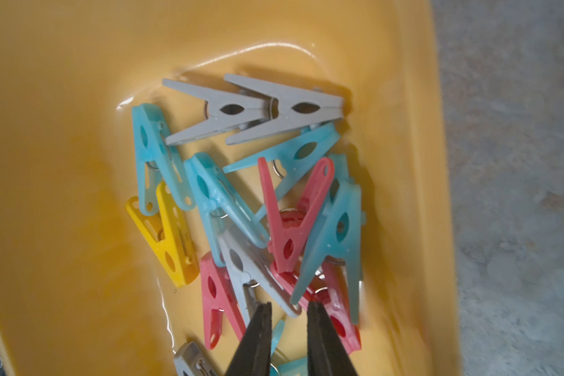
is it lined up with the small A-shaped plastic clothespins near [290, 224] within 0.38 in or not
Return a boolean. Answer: false
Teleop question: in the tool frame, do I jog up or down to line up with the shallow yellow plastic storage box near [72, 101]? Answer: up
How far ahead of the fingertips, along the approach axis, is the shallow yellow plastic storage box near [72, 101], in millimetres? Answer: about 54 mm
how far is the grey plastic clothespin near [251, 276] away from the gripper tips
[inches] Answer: about 1.2 in
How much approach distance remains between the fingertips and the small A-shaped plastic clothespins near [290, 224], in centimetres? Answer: about 2.3 cm
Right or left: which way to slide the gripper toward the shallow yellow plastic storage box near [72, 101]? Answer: left
